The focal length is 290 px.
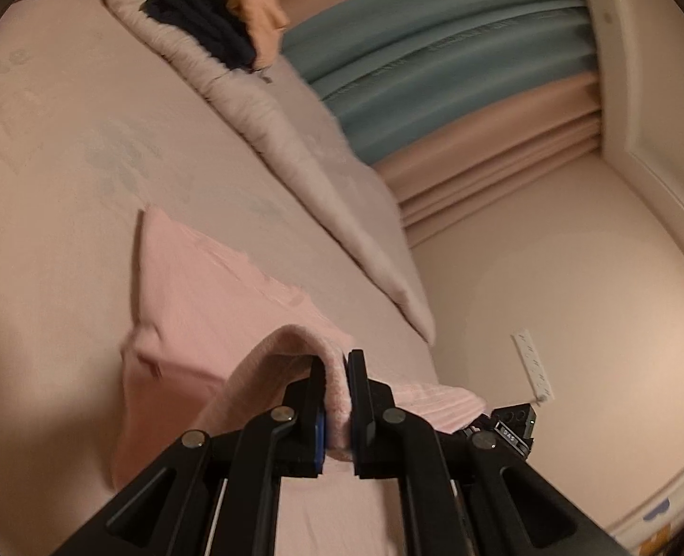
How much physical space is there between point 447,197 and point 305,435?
182.0cm

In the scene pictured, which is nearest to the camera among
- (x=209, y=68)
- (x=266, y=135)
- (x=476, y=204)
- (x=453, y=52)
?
(x=209, y=68)

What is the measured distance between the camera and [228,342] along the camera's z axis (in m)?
0.29

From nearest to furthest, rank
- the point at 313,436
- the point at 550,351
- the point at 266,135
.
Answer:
the point at 313,436, the point at 266,135, the point at 550,351

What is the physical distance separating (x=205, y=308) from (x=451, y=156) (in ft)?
5.35

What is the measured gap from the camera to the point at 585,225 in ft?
4.93

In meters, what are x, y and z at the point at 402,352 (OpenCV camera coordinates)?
(0.201, 0.246, 0.938)

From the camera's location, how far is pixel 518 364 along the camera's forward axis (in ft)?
4.88

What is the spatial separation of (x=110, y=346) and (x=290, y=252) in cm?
40.0

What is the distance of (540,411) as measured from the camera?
1.33 m

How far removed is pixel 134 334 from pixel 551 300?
1.99 m

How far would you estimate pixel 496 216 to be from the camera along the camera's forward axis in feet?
5.92

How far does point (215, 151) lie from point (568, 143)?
2209mm

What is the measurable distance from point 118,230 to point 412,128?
4.868ft

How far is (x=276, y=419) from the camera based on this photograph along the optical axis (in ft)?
0.24

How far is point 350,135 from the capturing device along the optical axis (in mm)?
1331

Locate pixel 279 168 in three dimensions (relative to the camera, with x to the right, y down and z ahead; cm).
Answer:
(-13.3, -23.2, 58.0)

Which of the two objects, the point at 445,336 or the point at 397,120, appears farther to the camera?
the point at 445,336

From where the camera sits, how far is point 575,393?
4.165 ft

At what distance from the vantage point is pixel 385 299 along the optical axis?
3.364ft

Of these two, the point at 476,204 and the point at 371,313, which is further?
the point at 476,204

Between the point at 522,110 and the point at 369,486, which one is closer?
the point at 369,486

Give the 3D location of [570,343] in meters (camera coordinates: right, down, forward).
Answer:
(1.416, 0.394, 1.376)
